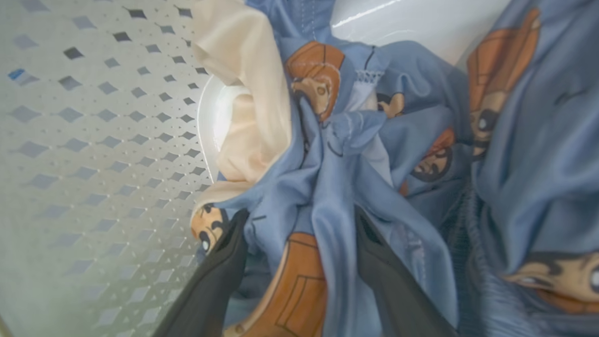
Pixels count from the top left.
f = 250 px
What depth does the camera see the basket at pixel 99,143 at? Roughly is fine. 5 inches, roughly.
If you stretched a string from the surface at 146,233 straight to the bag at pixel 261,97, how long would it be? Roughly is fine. No bag in view, so I can't say.
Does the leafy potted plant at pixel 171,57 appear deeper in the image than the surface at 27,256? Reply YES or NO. There isn't a leafy potted plant in this view.
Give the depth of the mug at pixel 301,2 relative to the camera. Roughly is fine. I can't tell, because I don't see any mug.
